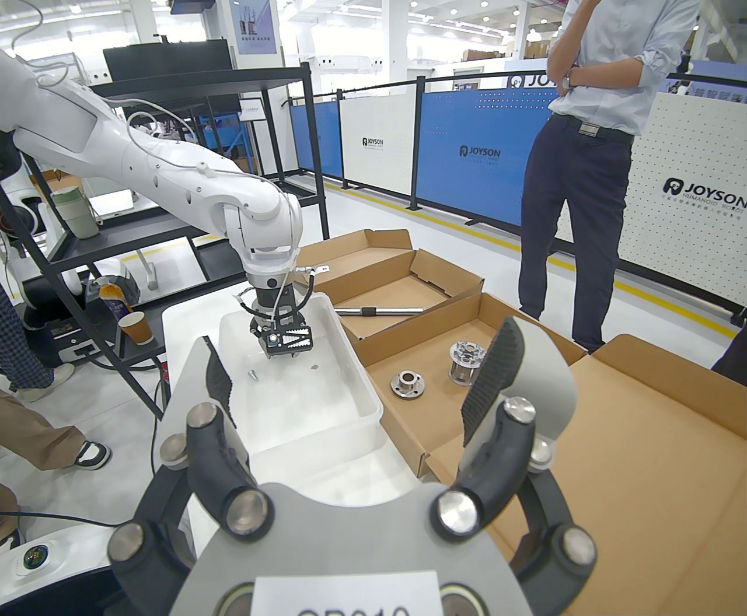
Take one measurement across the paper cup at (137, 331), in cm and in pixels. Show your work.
Actual size ≈ 11.1 cm
Edge pixels: (128, 314), (144, 344)
Size in pixels = √((144 - 128)² + (344 - 314)²) = 34 px
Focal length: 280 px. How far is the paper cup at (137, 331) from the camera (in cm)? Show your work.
Depth = focal length × actual size / size in pixels = 280 × 11.1 / 34 = 91.4 cm
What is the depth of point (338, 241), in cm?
83.3
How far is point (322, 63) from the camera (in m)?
3.94
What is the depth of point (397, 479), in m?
0.35
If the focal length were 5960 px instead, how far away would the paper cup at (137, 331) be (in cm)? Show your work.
Depth = focal length × actual size / size in pixels = 5960 × 11.1 / 34 = 1945.8 cm
